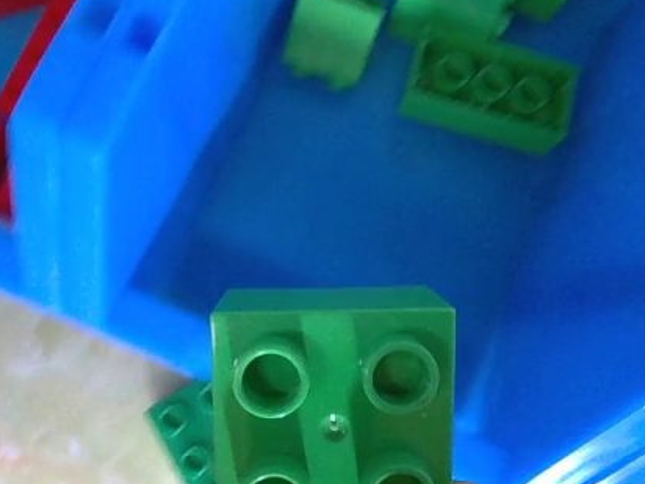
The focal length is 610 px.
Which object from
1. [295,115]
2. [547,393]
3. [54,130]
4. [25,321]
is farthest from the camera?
[295,115]

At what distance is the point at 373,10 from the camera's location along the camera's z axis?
235 mm

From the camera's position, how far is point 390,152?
0.256 m

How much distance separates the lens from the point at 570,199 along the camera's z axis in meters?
0.230

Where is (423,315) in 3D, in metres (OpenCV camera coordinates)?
(0.013, 0.009, 0.077)

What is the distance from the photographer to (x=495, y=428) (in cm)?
20.4

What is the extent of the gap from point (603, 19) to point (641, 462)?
0.662ft

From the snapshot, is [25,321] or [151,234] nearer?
[151,234]

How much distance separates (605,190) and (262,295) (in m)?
0.159

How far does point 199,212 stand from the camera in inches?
9.31

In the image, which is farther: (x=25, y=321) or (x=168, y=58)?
(x=25, y=321)

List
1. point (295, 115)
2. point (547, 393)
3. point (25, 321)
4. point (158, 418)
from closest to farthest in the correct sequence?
point (547, 393)
point (158, 418)
point (25, 321)
point (295, 115)

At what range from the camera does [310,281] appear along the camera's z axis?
241mm

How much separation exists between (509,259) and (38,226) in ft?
0.583

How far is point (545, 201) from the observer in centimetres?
25.3

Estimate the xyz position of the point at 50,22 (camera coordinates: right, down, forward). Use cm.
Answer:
(-10.2, -8.2, 23.3)

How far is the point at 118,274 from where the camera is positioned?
17.3 cm

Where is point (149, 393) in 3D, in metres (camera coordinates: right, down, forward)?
(-0.066, 0.058, 0.228)

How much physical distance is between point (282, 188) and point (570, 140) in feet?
0.398

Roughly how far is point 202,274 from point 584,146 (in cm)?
15.8

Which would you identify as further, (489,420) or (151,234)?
(489,420)

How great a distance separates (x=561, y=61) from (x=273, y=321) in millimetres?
240

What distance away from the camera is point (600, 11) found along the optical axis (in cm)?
27.2
